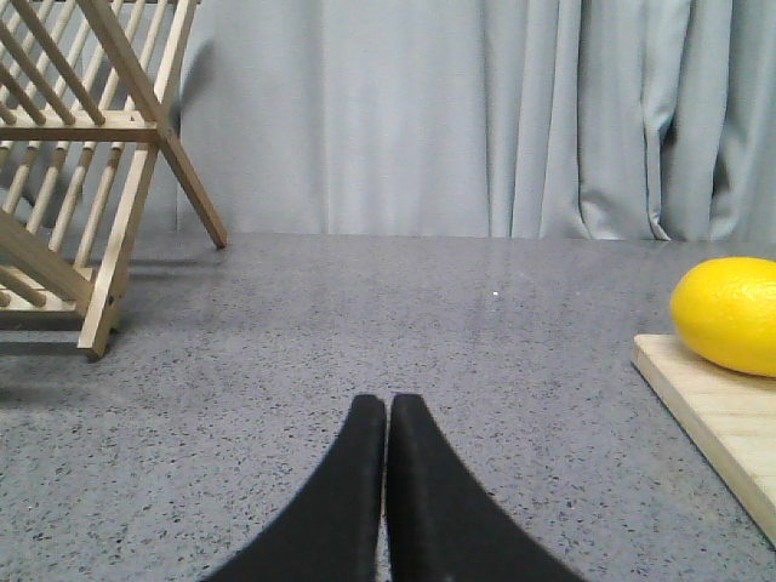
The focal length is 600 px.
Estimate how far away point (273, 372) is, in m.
0.378
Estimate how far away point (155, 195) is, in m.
0.707
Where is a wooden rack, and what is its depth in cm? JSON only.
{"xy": [85, 100], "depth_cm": 43.5}
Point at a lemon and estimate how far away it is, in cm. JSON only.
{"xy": [723, 302], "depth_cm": 32.5}
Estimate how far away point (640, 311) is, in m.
0.485
